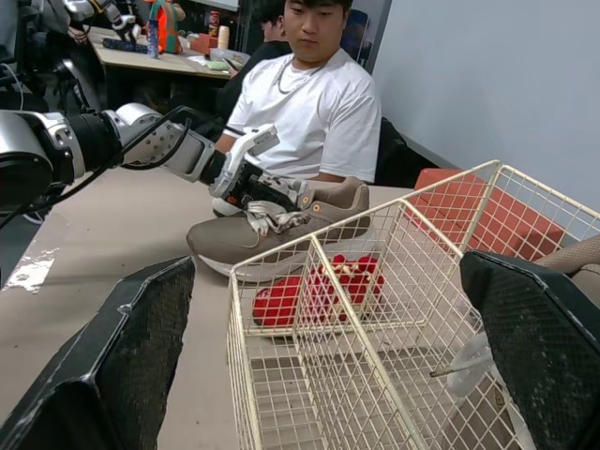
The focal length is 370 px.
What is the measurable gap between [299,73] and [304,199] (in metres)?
0.562

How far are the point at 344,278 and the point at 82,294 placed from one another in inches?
10.68

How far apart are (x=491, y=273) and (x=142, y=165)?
40.3 centimetres

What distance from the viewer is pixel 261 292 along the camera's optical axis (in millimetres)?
381

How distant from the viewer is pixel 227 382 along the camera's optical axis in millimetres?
325

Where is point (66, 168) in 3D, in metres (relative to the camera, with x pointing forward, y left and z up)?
(0.338, 0.214, 0.057)

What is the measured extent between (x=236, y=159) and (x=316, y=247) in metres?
0.212

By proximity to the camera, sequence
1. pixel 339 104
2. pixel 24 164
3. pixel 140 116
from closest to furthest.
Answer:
pixel 24 164
pixel 140 116
pixel 339 104

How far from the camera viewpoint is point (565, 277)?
7.5 cm

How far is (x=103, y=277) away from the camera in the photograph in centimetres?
40.6

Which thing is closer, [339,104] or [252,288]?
[252,288]

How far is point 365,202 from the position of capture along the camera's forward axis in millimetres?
488

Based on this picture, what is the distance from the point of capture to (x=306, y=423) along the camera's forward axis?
29.8 centimetres

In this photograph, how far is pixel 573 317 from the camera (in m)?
0.063

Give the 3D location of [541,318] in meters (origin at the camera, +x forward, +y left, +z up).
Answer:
(0.069, -0.047, -0.017)

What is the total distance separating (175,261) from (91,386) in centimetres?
4.0

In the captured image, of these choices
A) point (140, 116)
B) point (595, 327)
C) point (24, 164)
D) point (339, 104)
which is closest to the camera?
point (595, 327)

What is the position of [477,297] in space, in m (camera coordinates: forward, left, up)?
(0.094, -0.047, -0.018)

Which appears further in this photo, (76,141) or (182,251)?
(182,251)

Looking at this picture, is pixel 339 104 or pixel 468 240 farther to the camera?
pixel 339 104

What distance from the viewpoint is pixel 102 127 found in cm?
36.4

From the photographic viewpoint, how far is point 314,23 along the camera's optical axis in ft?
2.745

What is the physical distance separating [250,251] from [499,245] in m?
0.321
